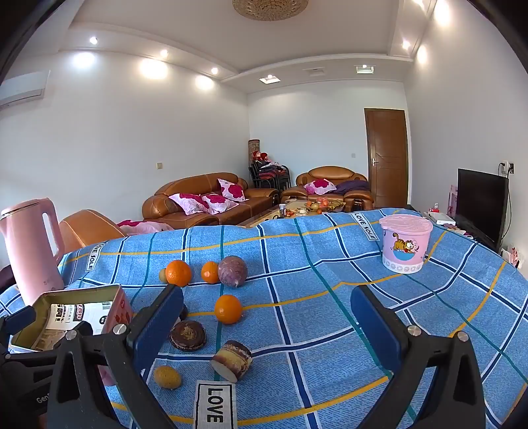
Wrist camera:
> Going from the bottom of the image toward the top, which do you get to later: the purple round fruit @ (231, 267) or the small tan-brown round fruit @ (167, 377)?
the purple round fruit
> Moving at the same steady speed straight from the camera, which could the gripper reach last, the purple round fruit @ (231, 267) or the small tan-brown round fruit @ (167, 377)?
the purple round fruit
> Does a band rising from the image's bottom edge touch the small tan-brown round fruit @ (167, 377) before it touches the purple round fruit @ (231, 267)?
yes
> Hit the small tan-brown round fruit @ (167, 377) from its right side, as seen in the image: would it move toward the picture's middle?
no
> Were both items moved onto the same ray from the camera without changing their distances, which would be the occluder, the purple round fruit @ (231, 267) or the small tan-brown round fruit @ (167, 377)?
the small tan-brown round fruit
